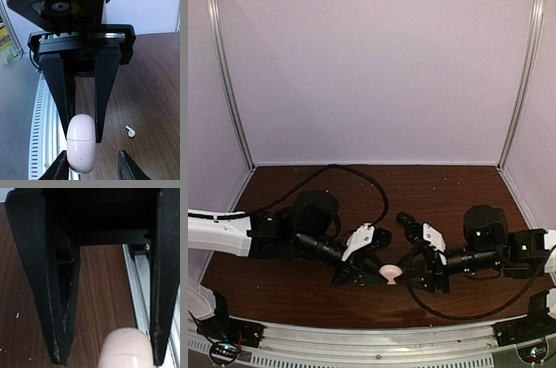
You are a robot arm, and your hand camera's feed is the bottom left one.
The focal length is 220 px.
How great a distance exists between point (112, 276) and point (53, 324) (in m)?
0.29

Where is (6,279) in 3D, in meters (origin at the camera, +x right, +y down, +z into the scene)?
(-0.154, 0.001, 0.387)

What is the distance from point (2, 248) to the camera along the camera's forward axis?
443 millimetres

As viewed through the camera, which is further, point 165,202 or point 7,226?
point 7,226

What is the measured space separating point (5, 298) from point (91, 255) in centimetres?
17.5

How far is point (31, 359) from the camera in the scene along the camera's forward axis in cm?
28.9

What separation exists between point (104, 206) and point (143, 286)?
269 mm

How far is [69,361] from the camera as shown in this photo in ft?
0.94

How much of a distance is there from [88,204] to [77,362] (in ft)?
0.77

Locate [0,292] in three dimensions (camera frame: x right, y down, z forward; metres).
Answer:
(-0.158, 0.024, 0.366)

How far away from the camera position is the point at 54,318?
0.303 feet

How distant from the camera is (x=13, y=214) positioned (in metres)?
0.09

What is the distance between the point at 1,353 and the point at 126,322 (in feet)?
0.63

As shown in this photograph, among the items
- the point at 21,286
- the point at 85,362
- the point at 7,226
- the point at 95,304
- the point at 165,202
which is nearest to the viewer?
the point at 165,202

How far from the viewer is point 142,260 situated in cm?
39.9

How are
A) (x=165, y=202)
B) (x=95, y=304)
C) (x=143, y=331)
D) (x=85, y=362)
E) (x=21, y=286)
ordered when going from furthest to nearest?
(x=21, y=286)
(x=95, y=304)
(x=143, y=331)
(x=85, y=362)
(x=165, y=202)

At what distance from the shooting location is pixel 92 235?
13.2 cm

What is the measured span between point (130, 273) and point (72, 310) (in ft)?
0.90

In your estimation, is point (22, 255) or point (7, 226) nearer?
point (22, 255)

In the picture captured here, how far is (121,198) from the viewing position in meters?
0.10

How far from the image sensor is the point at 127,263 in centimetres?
39.6

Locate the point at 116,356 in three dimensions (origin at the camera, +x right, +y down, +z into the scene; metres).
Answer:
(0.008, 0.026, 0.069)

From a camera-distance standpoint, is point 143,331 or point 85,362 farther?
point 143,331
